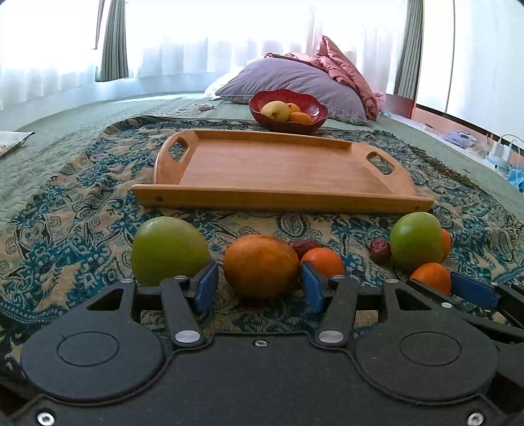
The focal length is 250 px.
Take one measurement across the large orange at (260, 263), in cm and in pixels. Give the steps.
Actual span: about 4.1 cm
Endpoints: (257, 299), (264, 235)
Apparent span = sqrt((264 - 257)^2 + (299 - 235)^2) = 64 px
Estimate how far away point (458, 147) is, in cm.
87.9
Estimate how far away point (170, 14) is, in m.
1.232
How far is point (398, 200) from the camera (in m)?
0.268
